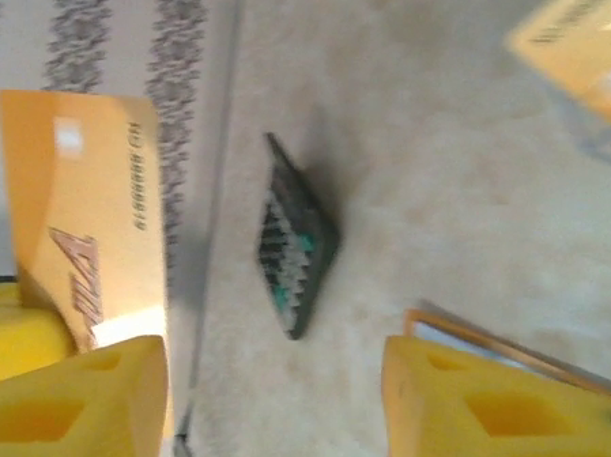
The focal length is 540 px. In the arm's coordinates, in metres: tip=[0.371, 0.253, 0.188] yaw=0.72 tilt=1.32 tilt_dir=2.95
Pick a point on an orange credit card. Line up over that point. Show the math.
Orange credit card: pixel (87, 216)
Where the gripper would land: right of the image
Gap right in the image ≈ -0.043 m
Gap up in the image ≈ 0.035 m
Image right, in the arm's axes = (cos(yaw), sin(yaw)) = (cos(0.72), sin(0.72)) = (0.752, 0.659)
Image up, in the arm's axes = (-sin(yaw), cos(yaw)) = (-0.659, 0.752)
Move = gap right × image right + gap up × image up = -0.043 × (0.752, 0.659) + 0.035 × (-0.659, 0.752) = (-0.055, -0.002) m
New position = tip + move = (0.371, 0.253) + (-0.055, -0.002) = (0.316, 0.251) m
Length of the move = √((-0.055)² + (-0.002)²) = 0.055 m
Already lined up (within 0.02 m)? 0.055 ≥ 0.02, so no
